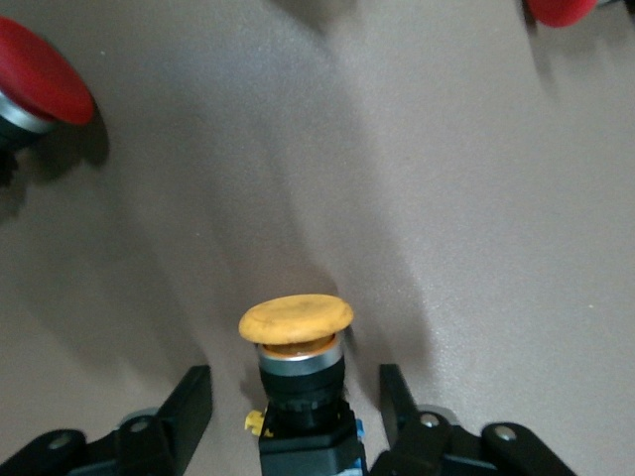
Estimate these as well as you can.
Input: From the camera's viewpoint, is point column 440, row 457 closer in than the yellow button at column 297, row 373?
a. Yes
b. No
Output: a
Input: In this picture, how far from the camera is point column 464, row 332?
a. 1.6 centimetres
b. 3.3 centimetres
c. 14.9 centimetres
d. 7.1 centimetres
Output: c
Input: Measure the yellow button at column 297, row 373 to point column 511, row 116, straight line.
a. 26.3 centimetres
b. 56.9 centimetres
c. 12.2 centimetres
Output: c
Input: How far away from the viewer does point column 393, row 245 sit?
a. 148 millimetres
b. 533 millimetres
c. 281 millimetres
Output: a
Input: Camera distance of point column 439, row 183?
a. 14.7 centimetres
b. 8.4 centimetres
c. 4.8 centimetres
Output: a
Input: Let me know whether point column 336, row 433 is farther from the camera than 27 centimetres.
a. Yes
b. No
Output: b
